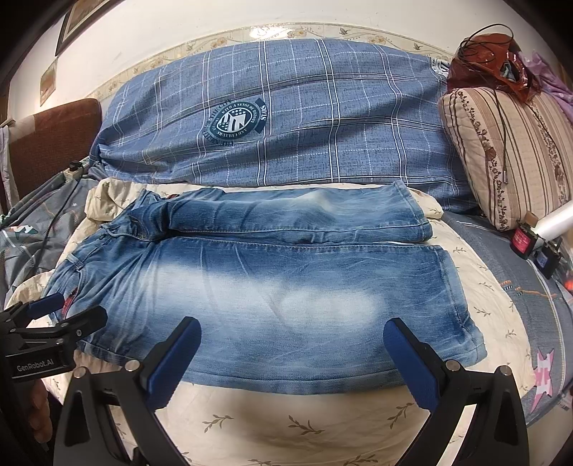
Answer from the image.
### Tell me the distance from the viewpoint to the blue plaid pillow located at column 286, row 118. Report lengths in cm. Answer in a sentence.
From the lens, the blue plaid pillow located at column 286, row 118 is about 43.6cm away.

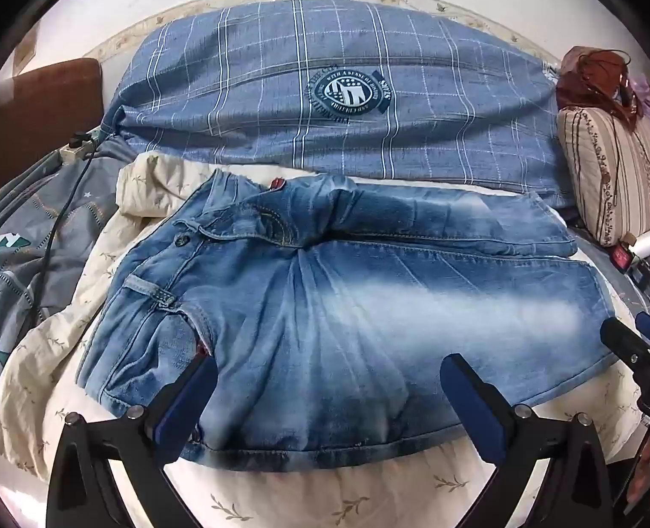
### Tell me the distance from the viewpoint to the cream leaf-print sheet located at column 350, row 499. Report lengths in cm. Answer in a sentence.
From the lens, the cream leaf-print sheet located at column 350, row 499 is about 10.7cm away.

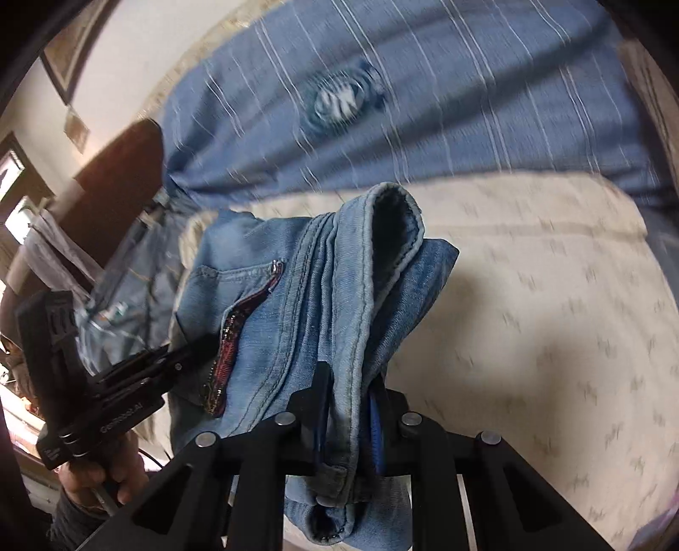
### Tell me the distance from the viewpoint to the pants located at column 323, row 305. Report lengths in cm. Answer in a sentence.
From the lens, the pants located at column 323, row 305 is about 13.2cm away.

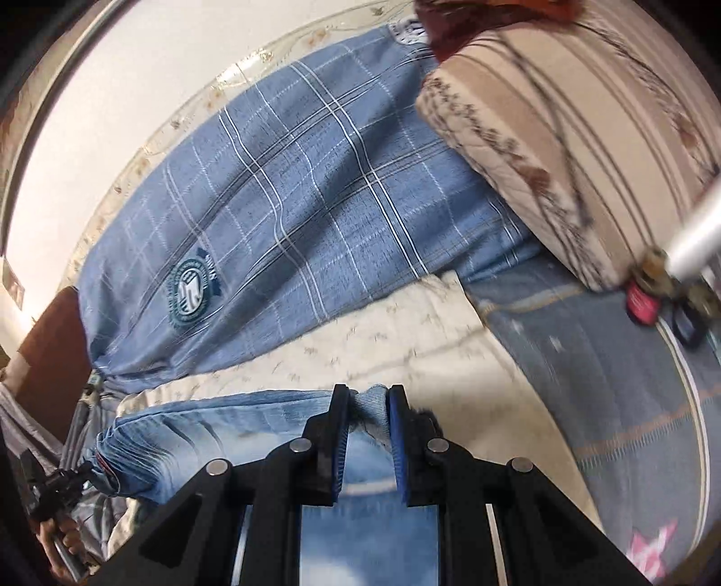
### Tell me the distance from the viewpoint to the cream quilt located at column 406, row 334. Report lengths in cm. Answer in a sentence.
From the lens, the cream quilt located at column 406, row 334 is about 32.8cm away.

